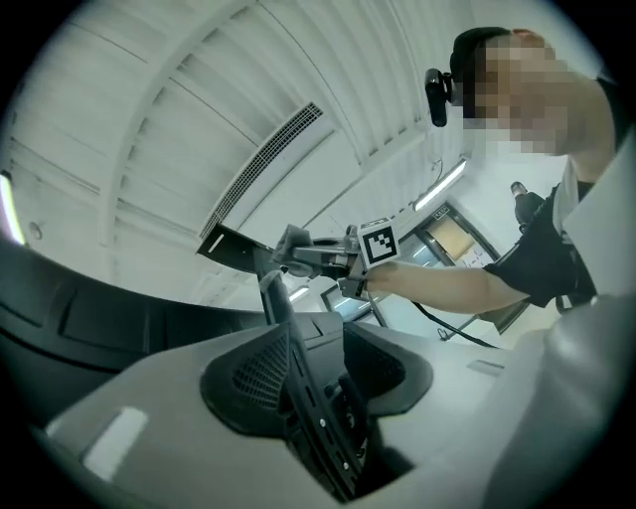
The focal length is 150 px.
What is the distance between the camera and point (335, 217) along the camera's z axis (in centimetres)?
208.5

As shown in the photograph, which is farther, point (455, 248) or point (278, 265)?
point (455, 248)

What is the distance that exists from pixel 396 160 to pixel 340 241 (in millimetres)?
1716

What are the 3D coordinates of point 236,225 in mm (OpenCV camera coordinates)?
(-695, -227, 1193)

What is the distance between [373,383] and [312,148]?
1236 mm

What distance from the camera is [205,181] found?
1030 mm

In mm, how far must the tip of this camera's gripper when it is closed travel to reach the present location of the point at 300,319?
413

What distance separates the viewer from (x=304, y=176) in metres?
1.099

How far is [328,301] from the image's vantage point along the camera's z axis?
3564 mm

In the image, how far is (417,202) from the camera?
1786 mm

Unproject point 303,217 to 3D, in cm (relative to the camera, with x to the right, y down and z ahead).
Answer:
(-12.9, -33.1, 142.4)

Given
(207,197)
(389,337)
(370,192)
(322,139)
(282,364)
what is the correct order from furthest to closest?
(370,192)
(207,197)
(322,139)
(282,364)
(389,337)

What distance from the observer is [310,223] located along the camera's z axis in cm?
172.9

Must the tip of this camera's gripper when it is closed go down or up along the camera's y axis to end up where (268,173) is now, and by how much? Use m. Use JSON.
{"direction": "up", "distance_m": 0.606}

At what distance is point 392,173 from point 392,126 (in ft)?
2.154

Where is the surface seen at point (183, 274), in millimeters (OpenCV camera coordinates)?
(-1793, 315, 1617)

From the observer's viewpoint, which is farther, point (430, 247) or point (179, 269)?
point (430, 247)

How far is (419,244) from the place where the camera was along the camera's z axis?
2875 millimetres

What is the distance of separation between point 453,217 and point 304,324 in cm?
363.9

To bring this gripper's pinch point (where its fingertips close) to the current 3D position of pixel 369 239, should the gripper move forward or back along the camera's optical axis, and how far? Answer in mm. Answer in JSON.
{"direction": "forward", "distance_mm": 121}

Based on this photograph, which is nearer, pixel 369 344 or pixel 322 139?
pixel 369 344

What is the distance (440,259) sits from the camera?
2.510 meters

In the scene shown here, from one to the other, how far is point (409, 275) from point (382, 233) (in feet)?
0.318

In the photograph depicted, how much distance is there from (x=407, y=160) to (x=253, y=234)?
2172mm

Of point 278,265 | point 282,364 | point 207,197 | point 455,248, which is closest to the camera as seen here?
point 282,364

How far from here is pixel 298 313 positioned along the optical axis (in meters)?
0.502

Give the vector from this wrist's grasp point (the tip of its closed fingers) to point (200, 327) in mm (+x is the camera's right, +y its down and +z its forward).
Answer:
(-219, 84, 105)
